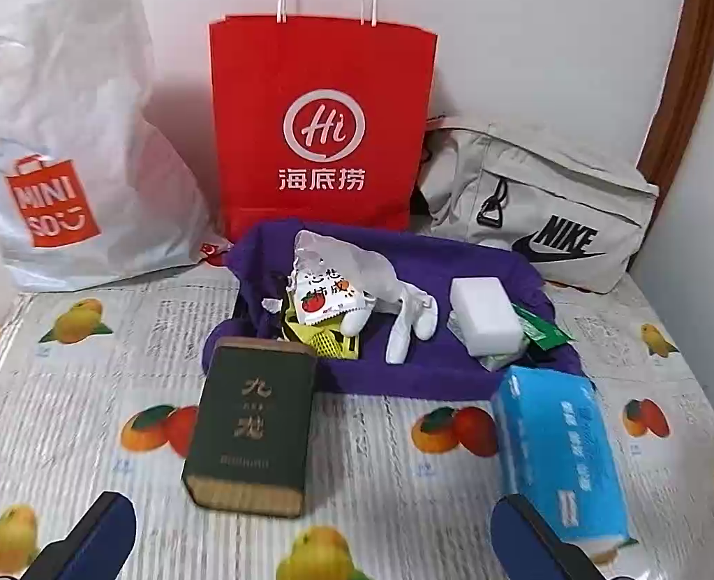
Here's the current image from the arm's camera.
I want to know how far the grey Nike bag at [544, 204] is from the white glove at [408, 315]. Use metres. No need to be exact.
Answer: about 0.25m
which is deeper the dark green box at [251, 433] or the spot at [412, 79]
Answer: the spot at [412, 79]
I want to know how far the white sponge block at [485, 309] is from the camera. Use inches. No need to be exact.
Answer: about 16in
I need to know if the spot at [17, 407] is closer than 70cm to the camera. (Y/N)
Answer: Y
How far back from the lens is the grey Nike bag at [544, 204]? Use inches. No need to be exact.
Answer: about 19in
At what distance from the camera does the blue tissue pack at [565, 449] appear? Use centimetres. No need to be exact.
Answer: about 29cm
